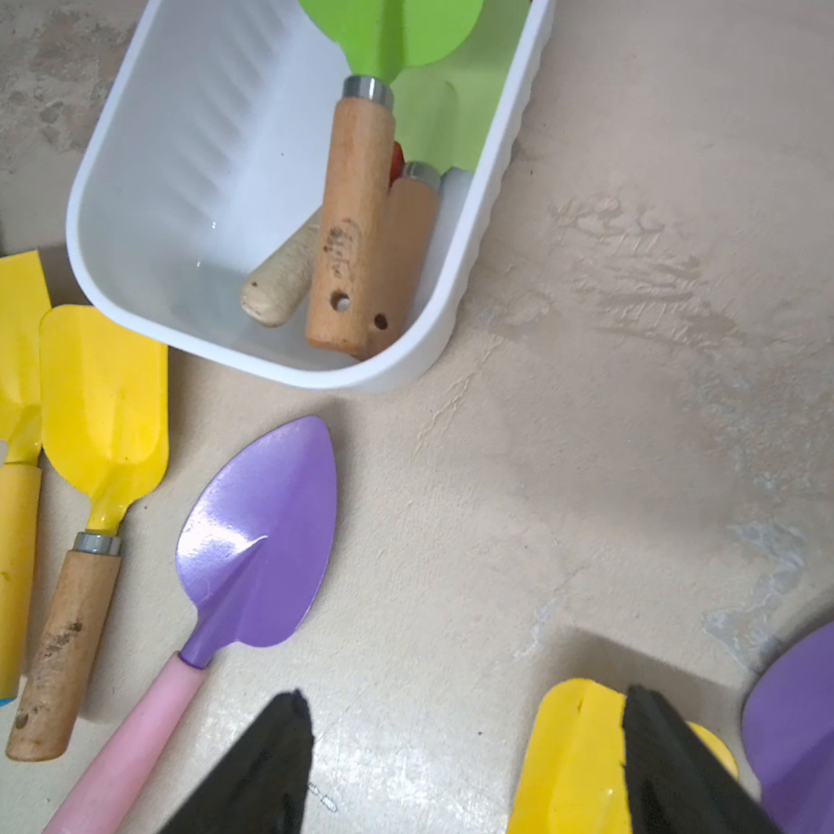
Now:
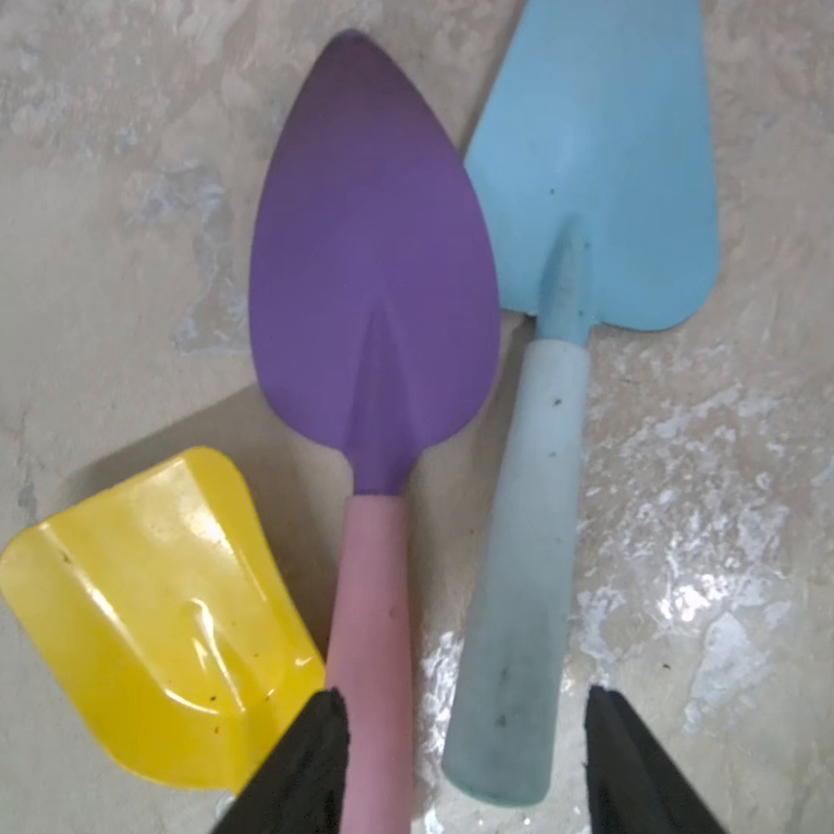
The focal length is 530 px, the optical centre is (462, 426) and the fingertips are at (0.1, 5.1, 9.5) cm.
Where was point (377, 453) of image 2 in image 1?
[796, 822]
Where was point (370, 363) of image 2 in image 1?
[826, 755]
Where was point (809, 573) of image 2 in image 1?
out of view
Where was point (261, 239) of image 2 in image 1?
[822, 636]
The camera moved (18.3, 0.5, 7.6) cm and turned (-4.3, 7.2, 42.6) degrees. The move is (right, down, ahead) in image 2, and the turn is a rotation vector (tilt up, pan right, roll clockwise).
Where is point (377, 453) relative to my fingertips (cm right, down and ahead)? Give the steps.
In image 1: (796, 822)
Lens distortion: small
Without the rotation = (796, 822) rotated by (4.3, -7.2, -42.6) degrees = (847, 472)
Parallax in x = 847 - 377 = 470 px
Pixels from centre = 847 - 462 = 385 px
Depth = (focal length * move right - pixels from centre * move ahead) / parallax = (530 * 18.3 - 385 * 7.6) / 470 = (9699 - 2926) / 470 = 6773 / 470 = 14.4 cm
Right of the camera = (x - centre x) * depth / focal length = (377 - 462) * 14.4 / 530 = -2.3 cm
Down from the camera = (y - centre y) * depth / focal length = (453 - 426) * 14.4 / 530 = 0.7 cm
Offset = (right, down, depth) - fingertips = (-2.3, 0.7, 14.4) - (0.1, 5.1, 9.5) = (-2.4, -4.4, 4.9) cm
If I closed now, would that point be between the fingertips? no
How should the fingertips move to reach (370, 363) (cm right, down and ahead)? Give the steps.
In image 1: (826, 755)
Lens distortion: small
Without the rotation = (826, 755) rotated by (4.3, -7.2, -42.6) degrees = (829, 410)
Parallax in x = 829 - 370 = 459 px
Pixels from centre = 829 - 462 = 367 px
Depth = (focal length * move right - pixels from centre * move ahead) / parallax = (530 * 18.3 - 367 * 7.6) / 459 = (9699 - 2789.2) / 459 = 6909.8 / 459 = 15.1 cm
Right of the camera = (x - centre x) * depth / focal length = (370 - 462) * 15.1 / 530 = -2.6 cm
Down from the camera = (y - centre y) * depth / focal length = (363 - 426) * 15.1 / 530 = -1.8 cm
Offset = (right, down, depth) - fingertips = (-2.6, -1.8, 15.1) - (0.1, 5.1, 9.5) = (-2.7, -6.9, 5.6) cm
If I closed now, would that point be between the fingertips? no
